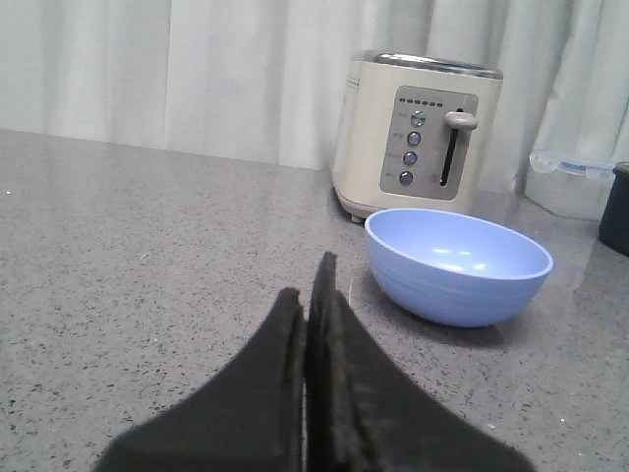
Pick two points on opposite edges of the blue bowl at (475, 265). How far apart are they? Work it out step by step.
Real size ≈ 11.3 cm
Edge pixels: (368, 252), (539, 286)
Size in the image = √((539 - 368)² + (286 - 252)²) = 174 px
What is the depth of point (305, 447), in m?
0.10
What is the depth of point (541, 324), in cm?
36.9
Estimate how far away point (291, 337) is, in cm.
9.7
